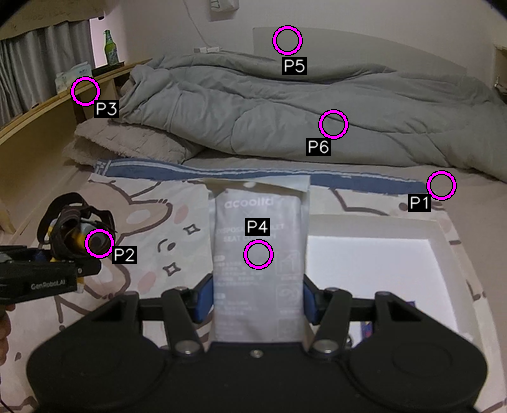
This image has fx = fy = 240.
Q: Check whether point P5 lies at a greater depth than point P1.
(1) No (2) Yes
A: (2) Yes
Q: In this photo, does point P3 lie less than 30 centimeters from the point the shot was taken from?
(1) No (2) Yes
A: (1) No
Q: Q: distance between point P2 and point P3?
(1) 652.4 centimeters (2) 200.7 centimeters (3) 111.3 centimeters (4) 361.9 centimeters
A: (3) 111.3 centimeters
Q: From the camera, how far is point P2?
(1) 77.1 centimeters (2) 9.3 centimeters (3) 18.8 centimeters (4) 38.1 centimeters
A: (3) 18.8 centimeters
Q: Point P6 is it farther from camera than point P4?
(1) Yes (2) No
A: (1) Yes
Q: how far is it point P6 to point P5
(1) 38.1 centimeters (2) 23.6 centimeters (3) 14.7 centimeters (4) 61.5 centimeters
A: (4) 61.5 centimeters
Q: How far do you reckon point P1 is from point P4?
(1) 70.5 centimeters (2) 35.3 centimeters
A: (1) 70.5 centimeters
